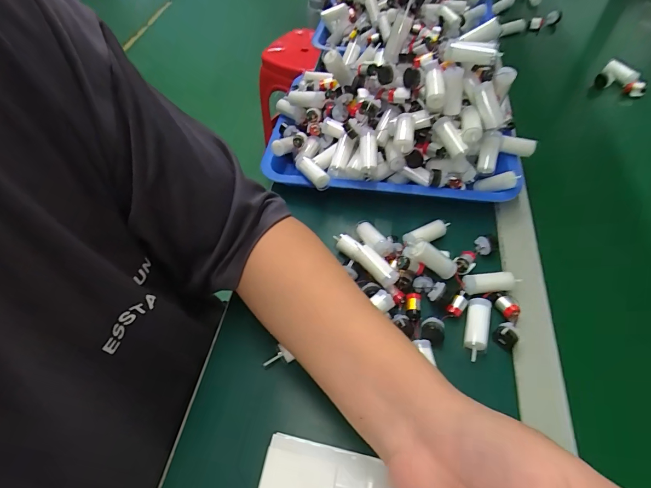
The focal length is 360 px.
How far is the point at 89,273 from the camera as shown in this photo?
0.705ft

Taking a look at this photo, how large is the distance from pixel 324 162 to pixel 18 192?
1.150 feet

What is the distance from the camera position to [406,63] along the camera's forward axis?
41.2 cm

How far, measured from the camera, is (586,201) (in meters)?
0.84

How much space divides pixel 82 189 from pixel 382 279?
0.858 feet

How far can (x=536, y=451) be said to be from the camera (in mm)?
162

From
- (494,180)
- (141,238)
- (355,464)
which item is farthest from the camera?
(494,180)

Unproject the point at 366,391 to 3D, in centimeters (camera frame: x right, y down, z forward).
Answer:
(2.5, 9.1, 22.0)

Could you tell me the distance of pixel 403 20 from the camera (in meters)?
0.44

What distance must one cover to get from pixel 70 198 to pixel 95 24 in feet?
0.35

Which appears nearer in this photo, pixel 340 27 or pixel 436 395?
pixel 436 395

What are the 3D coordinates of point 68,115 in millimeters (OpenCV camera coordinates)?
(-137, -68, 190)

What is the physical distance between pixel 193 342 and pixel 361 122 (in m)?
0.32

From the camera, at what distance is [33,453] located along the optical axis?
0.21m

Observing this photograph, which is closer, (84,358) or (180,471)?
(84,358)

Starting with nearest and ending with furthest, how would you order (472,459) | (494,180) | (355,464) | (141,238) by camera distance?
(472,459)
(141,238)
(355,464)
(494,180)

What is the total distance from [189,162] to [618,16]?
4.699 feet

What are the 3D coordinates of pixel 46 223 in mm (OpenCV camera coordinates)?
(-145, -11, 186)

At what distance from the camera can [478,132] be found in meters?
0.39

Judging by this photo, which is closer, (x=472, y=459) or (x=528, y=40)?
(x=472, y=459)

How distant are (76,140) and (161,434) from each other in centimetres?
23.2

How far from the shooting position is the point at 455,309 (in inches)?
14.23

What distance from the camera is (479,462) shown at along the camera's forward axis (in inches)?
6.64
